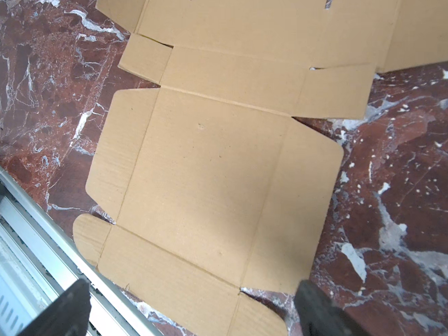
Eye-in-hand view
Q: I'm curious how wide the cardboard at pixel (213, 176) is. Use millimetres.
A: 243 mm
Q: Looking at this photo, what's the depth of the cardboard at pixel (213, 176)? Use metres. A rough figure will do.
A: 0.23 m
